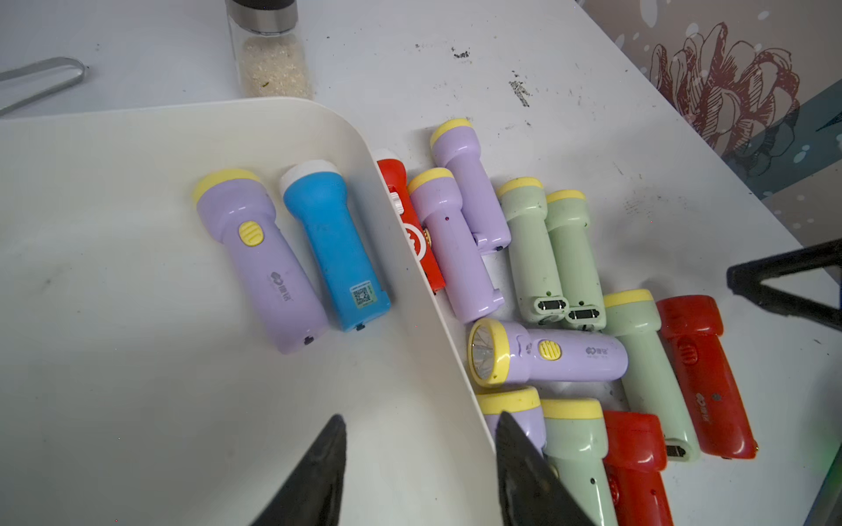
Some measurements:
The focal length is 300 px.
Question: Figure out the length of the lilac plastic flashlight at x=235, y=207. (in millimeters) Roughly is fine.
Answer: 123 mm

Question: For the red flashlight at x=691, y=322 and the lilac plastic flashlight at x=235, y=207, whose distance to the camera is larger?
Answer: the red flashlight

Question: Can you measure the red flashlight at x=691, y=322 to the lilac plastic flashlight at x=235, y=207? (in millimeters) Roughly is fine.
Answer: 375 mm

